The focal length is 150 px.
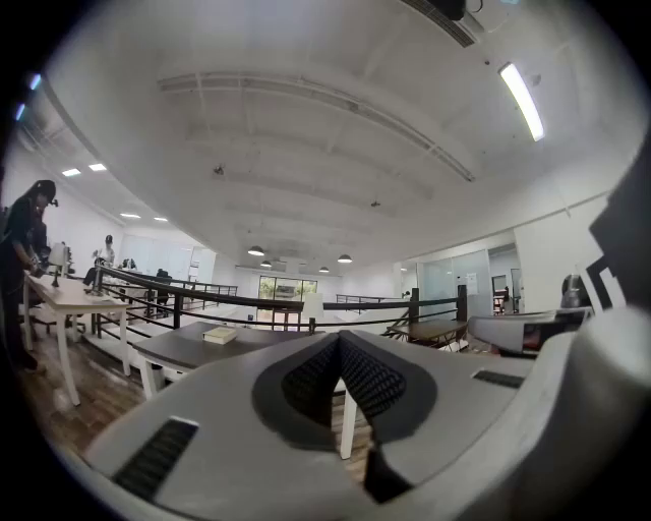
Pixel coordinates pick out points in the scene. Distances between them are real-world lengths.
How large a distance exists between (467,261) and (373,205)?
12.218 feet

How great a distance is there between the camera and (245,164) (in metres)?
2.727

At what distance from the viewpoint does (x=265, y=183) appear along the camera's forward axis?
3.392 metres

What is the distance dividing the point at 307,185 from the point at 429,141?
2.724 metres

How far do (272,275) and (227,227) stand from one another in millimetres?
2870

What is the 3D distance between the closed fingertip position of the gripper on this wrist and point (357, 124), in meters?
2.820

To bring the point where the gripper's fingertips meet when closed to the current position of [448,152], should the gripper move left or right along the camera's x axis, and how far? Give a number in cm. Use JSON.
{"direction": "right", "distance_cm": 196.8}

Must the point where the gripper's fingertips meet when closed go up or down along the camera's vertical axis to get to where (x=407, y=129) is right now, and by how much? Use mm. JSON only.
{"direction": "up", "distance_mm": 1937}

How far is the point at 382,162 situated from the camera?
2674mm

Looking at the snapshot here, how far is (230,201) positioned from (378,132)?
13.981 ft

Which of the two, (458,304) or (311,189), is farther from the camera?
(311,189)

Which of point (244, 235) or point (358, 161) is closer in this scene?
point (358, 161)

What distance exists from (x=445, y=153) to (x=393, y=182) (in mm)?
1362

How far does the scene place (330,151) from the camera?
249.2 cm

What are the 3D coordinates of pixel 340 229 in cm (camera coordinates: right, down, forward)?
(29.0, -100.8, 536.2)

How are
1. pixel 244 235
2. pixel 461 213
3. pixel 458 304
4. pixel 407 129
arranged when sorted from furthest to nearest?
pixel 244 235 > pixel 461 213 > pixel 458 304 > pixel 407 129

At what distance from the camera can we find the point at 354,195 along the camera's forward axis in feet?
12.654

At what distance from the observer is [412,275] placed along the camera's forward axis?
220.78 inches

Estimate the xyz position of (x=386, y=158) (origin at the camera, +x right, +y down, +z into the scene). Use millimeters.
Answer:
(1035, -1919, 2564)

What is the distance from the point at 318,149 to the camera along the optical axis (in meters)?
2.468

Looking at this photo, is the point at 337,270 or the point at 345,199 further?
the point at 337,270

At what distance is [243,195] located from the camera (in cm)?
376.6

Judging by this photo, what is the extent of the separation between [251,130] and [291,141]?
0.716 m

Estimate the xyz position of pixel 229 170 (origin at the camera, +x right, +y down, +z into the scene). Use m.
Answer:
(-2.322, -1.982, 2.821)

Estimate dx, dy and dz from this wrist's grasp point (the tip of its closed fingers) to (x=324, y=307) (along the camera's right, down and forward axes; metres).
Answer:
(-0.081, 0.461, 1.424)

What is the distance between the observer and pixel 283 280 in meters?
6.829

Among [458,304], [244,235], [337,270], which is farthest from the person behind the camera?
[337,270]
